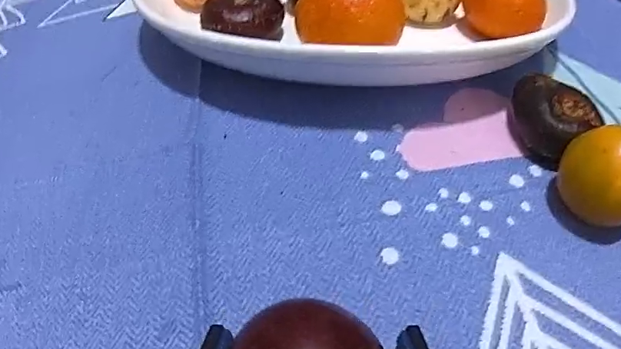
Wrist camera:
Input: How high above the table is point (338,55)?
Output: Its height is 1.5 inches.
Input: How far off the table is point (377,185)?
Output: It's 0.0 inches up.
